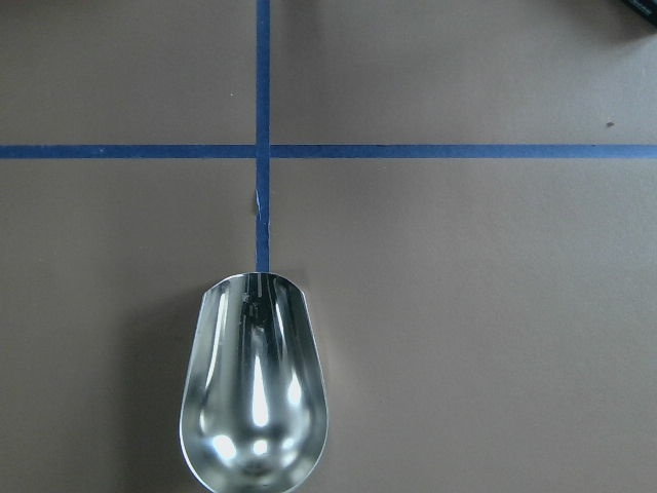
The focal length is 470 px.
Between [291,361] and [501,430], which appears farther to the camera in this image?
[501,430]

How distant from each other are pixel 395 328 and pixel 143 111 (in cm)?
24.6

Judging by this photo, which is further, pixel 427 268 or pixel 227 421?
pixel 427 268

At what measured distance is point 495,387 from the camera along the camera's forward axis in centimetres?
35.4

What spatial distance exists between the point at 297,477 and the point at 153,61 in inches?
12.22

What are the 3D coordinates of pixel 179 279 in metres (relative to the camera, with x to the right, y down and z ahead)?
(-0.111, 0.026, 0.351)

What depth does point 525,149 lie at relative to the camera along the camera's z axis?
1.161 feet

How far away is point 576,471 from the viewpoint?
355 millimetres

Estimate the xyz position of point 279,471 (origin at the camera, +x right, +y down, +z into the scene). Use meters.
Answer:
(-0.034, 0.153, 0.319)

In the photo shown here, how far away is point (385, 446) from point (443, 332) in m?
0.095

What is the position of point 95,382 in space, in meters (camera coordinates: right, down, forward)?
(-0.172, 0.101, 0.349)

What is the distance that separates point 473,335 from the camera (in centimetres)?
35.4

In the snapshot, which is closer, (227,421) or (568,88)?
(227,421)

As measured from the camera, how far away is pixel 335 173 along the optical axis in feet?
1.155

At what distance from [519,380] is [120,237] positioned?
0.315 metres

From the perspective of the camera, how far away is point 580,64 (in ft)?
1.162

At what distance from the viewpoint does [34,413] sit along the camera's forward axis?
0.349 metres

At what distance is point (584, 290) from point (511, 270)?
0.057 meters

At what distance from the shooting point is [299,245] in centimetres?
35.2

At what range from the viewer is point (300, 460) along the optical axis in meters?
0.319

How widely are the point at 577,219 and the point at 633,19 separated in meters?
0.157
